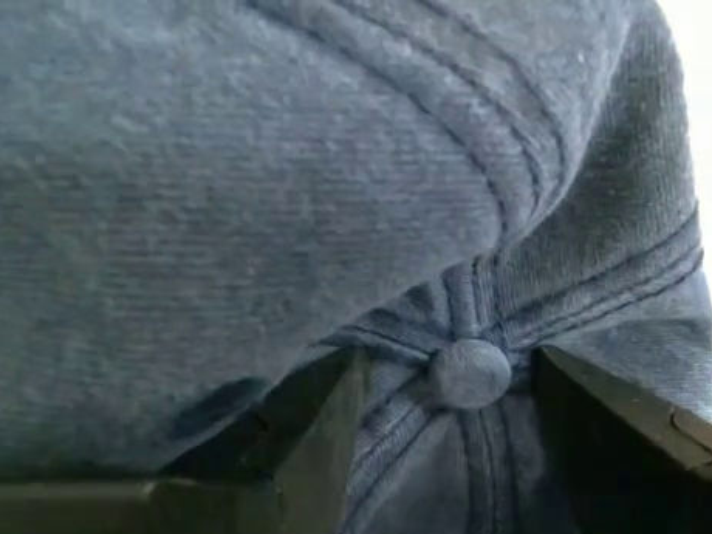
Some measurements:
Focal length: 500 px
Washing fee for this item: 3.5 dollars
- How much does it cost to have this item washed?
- Washing it costs 3.5 dollars.
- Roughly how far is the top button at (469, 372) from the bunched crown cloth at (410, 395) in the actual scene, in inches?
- Roughly 0.5 inches in a straight line.
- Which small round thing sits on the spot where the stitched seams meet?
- a cloth-covered button
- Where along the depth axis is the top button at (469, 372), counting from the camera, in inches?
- I'd say 4.0 inches.
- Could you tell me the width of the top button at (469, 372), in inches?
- Looks like 0.7 inches.
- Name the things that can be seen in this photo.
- grey-blue stitched cloth, round button, gripper fingers
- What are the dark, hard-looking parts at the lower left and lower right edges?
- gripper fingers
